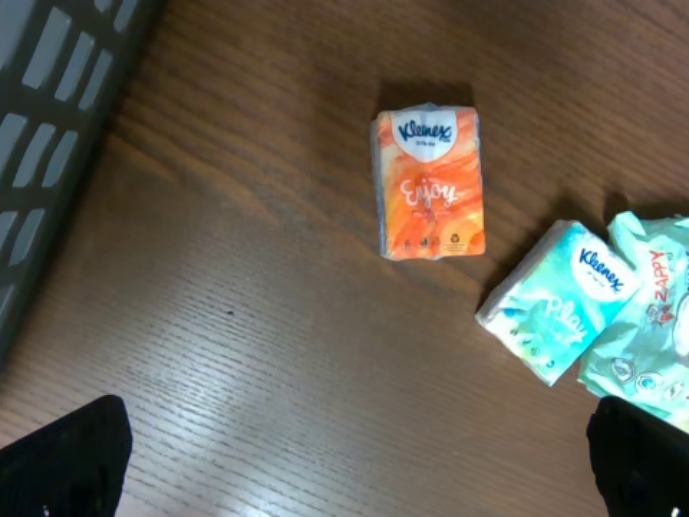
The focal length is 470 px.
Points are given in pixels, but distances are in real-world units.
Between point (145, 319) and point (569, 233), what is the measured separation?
9.07 inches

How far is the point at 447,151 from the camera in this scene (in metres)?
0.23

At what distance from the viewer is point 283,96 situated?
9.85 inches

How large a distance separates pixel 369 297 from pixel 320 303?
1.09 inches

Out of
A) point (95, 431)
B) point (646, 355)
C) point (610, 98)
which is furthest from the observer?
point (610, 98)

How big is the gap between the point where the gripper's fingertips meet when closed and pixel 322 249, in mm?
169

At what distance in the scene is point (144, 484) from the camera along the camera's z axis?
0.27 meters

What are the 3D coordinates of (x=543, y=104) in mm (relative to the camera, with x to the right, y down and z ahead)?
(112, -87, 259)

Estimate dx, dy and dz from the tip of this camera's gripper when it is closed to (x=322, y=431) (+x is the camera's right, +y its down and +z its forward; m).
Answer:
(-0.014, 0.066, 0.174)

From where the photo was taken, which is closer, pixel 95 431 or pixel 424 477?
pixel 95 431

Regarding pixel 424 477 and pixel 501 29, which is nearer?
pixel 501 29

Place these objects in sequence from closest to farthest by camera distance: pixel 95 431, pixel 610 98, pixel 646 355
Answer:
1. pixel 95 431
2. pixel 646 355
3. pixel 610 98

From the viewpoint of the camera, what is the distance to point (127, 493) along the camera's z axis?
0.27m

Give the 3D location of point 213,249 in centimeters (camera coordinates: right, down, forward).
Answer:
(-7.1, -0.5, 25.6)

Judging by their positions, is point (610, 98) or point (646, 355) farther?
point (610, 98)

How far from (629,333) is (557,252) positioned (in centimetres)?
6.1

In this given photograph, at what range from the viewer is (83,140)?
0.700ft

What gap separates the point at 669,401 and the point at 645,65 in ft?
0.62

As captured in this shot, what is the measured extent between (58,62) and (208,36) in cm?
10.0

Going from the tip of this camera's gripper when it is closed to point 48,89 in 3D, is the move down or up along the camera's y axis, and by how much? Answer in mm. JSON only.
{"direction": "up", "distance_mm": 93}

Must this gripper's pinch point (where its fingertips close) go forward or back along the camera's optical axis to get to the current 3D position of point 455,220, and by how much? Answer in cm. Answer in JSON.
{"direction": "forward", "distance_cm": 13.9}

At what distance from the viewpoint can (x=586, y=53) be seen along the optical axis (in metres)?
0.26

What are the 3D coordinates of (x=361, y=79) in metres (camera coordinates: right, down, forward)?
(0.009, -0.097, 0.252)

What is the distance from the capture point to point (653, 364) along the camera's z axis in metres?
0.24

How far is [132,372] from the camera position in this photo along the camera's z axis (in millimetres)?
260

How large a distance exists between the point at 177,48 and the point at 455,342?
0.725 feet

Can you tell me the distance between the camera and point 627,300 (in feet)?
0.78
